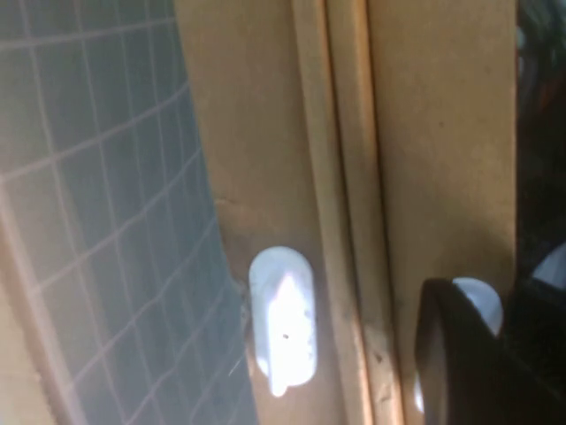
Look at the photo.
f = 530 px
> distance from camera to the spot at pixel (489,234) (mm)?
Maybe 109 mm.
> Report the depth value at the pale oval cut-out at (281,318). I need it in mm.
It's 122 mm away.
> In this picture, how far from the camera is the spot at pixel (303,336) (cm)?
Around 12.4 cm.
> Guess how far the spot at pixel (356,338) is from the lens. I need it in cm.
12.5 cm from the camera.
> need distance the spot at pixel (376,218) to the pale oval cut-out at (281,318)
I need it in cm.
roughly 3.1 cm
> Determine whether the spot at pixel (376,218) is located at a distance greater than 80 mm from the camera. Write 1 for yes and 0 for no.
1
